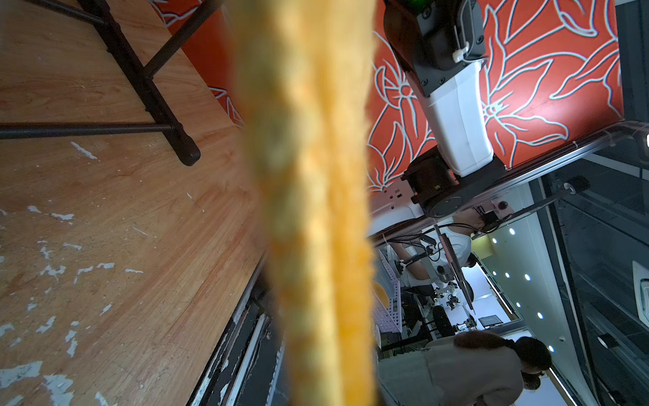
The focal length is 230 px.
What's the depth of point [460, 160] in this frame?
a. 1373 mm b. 285 mm c. 626 mm
b
camera to point [294, 375] longer than camera to point [276, 382]?
a. Yes b. No
b
For point [233, 322] and point [473, 77], which is farther from the camera?
a. point [233, 322] b. point [473, 77]
a
